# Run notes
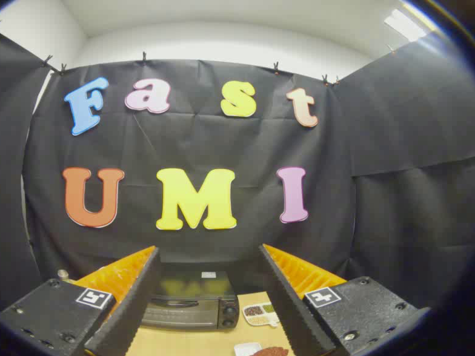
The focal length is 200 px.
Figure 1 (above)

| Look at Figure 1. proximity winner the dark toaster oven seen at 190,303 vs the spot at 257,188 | The dark toaster oven seen at 190,303 |
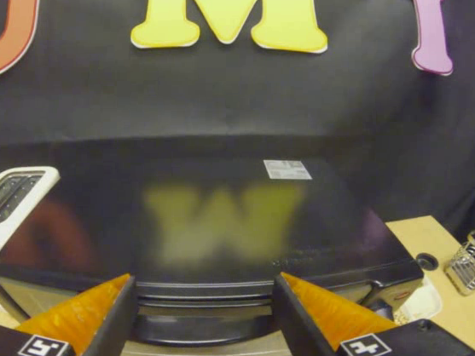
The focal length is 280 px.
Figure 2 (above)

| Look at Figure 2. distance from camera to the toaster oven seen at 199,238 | 191 millimetres |
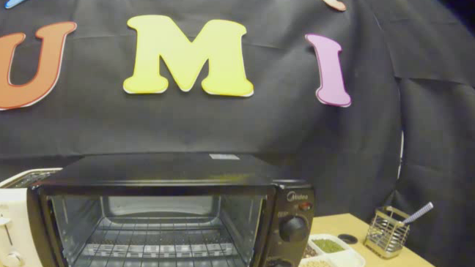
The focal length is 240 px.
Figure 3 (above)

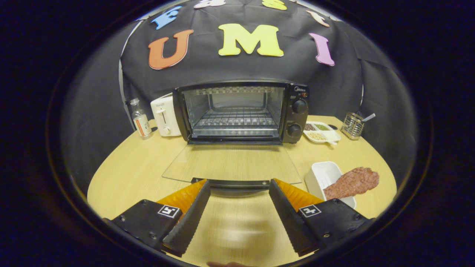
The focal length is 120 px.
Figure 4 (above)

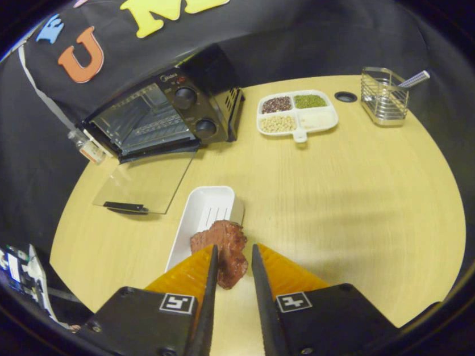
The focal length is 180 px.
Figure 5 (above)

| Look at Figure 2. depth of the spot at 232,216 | 219 millimetres |
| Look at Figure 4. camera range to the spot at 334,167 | 188 millimetres |
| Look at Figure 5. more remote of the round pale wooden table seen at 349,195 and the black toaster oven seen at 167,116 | The black toaster oven |
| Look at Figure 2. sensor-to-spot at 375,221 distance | 218 millimetres |
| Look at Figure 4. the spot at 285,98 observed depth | 258 millimetres |
